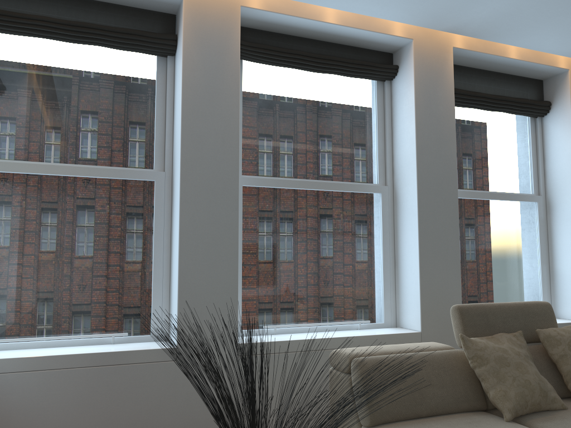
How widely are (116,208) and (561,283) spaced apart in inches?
158

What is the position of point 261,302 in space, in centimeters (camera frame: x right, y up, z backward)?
(-18, -66, -368)

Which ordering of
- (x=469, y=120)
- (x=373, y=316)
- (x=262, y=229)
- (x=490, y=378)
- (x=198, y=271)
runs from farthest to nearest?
(x=469, y=120)
(x=373, y=316)
(x=262, y=229)
(x=198, y=271)
(x=490, y=378)

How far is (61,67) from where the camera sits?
3.35m

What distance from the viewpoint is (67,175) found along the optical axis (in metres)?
3.26

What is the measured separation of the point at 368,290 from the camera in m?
4.02

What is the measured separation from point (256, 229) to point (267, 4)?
164cm

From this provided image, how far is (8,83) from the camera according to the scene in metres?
3.22

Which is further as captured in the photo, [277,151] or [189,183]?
[277,151]

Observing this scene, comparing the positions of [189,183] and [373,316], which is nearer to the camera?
[189,183]

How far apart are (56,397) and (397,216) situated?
278 cm

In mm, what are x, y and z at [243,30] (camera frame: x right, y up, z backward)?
(-321, 1396, -3768)

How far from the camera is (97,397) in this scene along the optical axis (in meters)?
2.91

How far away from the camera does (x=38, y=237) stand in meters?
3.17

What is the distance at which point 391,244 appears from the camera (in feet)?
13.5

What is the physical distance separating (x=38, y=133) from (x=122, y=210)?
2.42ft

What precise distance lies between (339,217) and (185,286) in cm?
142

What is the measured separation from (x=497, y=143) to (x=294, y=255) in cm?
237

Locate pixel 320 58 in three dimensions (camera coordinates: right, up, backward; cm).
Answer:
(28, 123, -392)

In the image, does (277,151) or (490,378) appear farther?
(277,151)

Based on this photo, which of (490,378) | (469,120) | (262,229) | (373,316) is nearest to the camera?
(490,378)

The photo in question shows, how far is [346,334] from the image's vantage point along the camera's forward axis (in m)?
3.64

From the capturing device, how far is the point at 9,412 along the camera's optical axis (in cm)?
274
